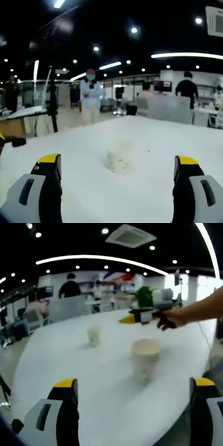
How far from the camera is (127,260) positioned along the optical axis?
3425 millimetres

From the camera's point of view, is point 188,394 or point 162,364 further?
point 162,364

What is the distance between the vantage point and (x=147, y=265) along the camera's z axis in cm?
383.0

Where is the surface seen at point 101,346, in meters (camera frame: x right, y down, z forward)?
(-0.046, 0.056, 0.450)

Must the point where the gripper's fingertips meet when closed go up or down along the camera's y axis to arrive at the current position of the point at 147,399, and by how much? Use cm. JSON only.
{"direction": "down", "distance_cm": 10.3}

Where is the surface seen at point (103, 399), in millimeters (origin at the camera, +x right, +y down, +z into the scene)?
(-26, 158, 207)

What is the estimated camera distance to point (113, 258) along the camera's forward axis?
318.7 centimetres

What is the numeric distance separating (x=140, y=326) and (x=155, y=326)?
4.25 inches

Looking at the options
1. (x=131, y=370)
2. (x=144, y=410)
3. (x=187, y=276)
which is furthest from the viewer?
(x=187, y=276)

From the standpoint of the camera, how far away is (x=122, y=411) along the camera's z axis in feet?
0.56

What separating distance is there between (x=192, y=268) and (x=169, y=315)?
5.13 m

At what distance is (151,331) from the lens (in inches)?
22.36

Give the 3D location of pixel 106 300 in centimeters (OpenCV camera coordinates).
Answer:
(-14.7, -93.8, 267.6)

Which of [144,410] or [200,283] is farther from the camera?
[200,283]

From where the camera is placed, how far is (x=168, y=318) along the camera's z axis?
284 mm

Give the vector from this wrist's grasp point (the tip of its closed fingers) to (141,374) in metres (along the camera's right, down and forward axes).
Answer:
(0.049, 0.044, 0.098)

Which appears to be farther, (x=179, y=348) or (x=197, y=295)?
(x=197, y=295)

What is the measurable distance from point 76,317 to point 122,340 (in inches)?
32.74

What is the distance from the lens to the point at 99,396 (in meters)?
0.21

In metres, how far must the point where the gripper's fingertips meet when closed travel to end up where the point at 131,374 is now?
0.18

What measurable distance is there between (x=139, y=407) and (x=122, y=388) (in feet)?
0.23

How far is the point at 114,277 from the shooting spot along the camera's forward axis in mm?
5127

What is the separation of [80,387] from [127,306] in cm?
167.0

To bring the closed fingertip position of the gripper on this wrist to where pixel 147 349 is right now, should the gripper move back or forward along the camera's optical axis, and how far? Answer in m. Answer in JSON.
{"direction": "forward", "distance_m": 0.094}

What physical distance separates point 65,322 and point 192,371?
1071 mm

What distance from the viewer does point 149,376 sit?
0.726ft

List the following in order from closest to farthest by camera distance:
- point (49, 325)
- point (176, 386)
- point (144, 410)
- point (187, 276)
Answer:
point (144, 410) < point (176, 386) < point (49, 325) < point (187, 276)
